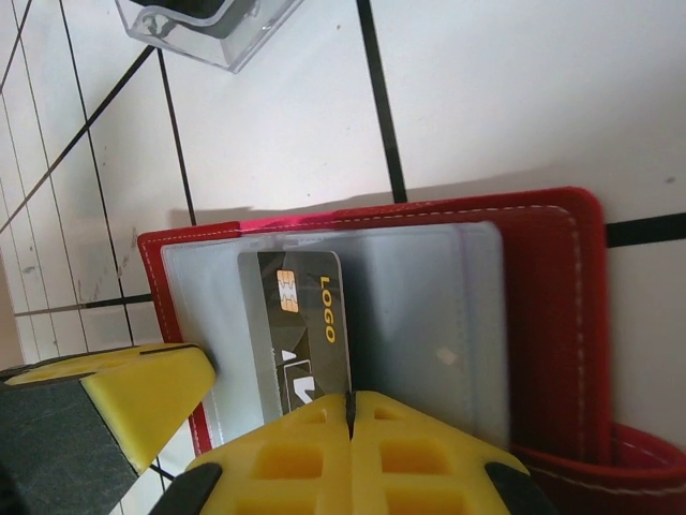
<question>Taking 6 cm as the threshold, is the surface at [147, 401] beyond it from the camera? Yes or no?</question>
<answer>yes</answer>
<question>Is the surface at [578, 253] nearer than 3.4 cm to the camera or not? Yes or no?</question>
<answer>no</answer>
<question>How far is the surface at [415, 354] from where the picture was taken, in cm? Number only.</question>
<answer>9</answer>
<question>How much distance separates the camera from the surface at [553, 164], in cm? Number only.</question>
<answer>7</answer>
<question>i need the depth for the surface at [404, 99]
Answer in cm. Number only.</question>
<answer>9</answer>
